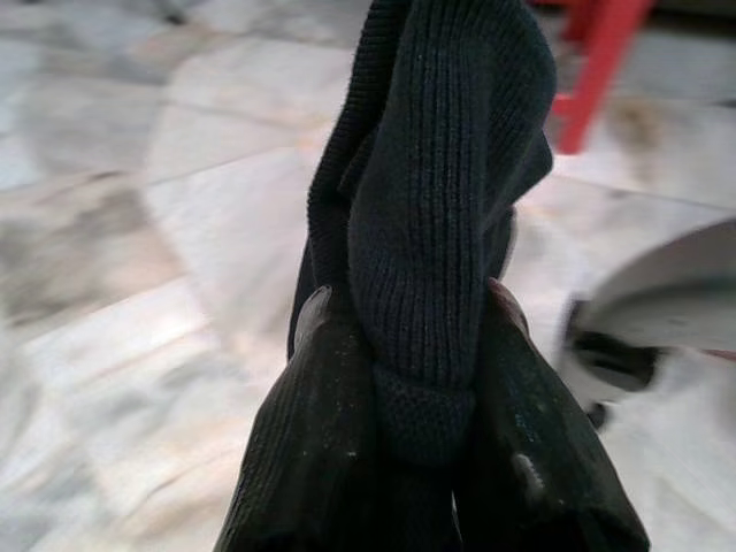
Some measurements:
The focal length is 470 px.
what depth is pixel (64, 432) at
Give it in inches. 30.1in
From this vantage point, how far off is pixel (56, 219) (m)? 0.927m
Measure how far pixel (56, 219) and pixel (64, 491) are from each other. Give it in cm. 51.9cm
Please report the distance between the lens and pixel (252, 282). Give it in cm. 87.1cm
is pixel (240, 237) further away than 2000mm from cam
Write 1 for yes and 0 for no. 0
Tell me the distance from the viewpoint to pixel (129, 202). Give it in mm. 937mm
